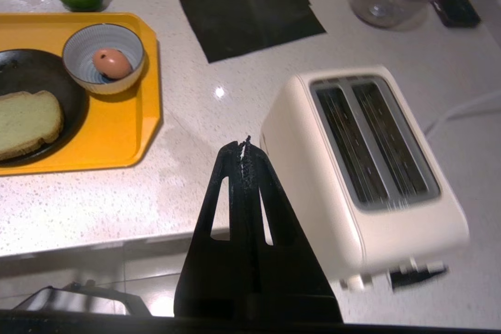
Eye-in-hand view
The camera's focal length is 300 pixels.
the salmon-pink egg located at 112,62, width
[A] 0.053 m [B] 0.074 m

[A]

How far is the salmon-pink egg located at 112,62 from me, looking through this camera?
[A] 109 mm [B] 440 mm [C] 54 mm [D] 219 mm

[B]

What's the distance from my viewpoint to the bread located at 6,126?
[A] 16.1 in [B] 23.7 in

[A]

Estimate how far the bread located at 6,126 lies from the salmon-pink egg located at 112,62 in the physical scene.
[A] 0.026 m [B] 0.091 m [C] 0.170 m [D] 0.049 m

[C]

